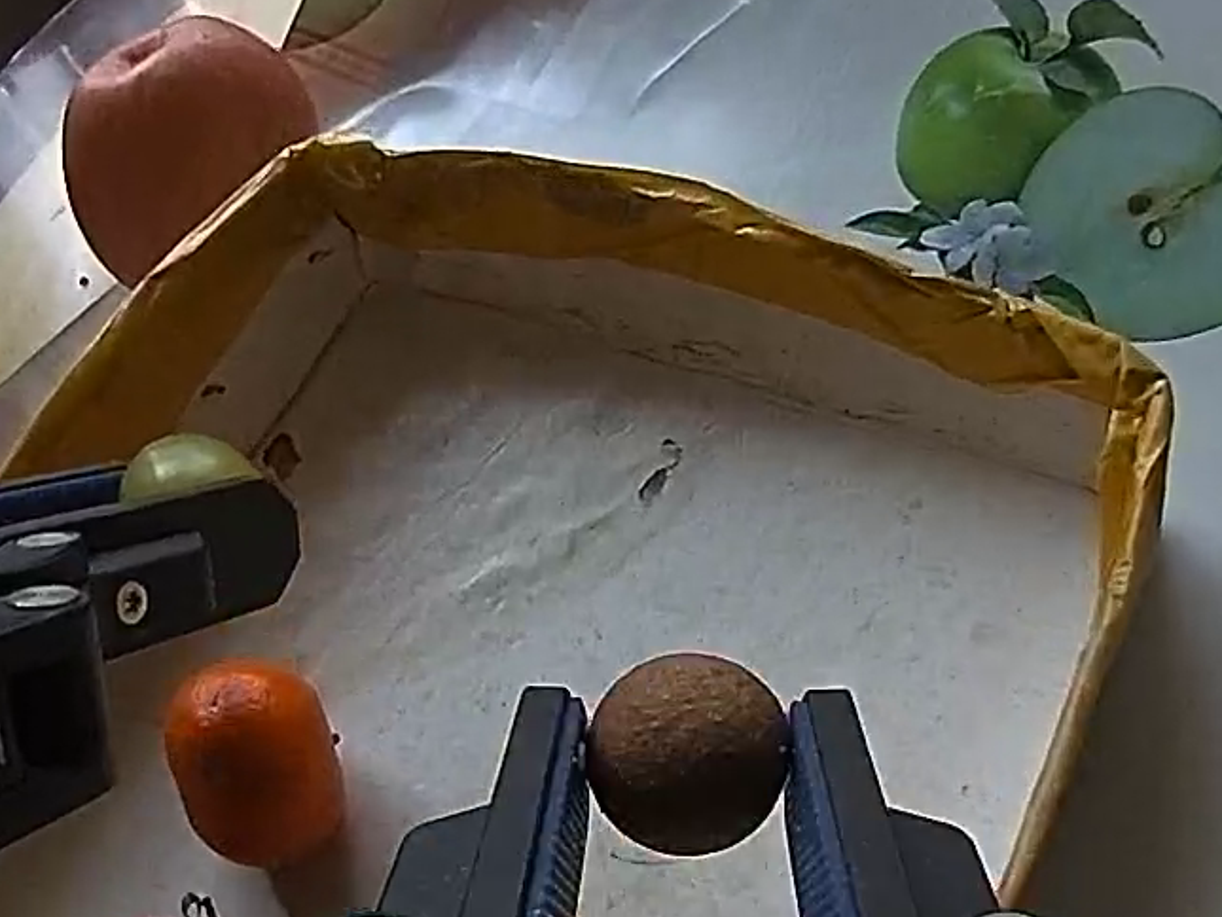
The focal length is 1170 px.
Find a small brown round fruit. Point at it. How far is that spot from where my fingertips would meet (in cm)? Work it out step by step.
Where the fingertips would meet: pixel (686, 746), depth: about 12.9 cm
Small brown round fruit: pixel (694, 747), depth: about 10.8 cm
Ahead = object depth - fingertip depth = 10.8 - 12.9 = -2.1 cm
Right of the fingertips: about 0.1 cm
Down from the fingertips: about -0.6 cm
Total distance = sqrt(ahead^2 + right^2 + down^2) = sqrt((-2.1)^2 + 0.1^2 + (-0.6)^2) = 2.2 cm
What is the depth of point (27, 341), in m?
0.36
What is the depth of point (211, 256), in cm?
22.7
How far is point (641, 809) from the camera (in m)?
0.11
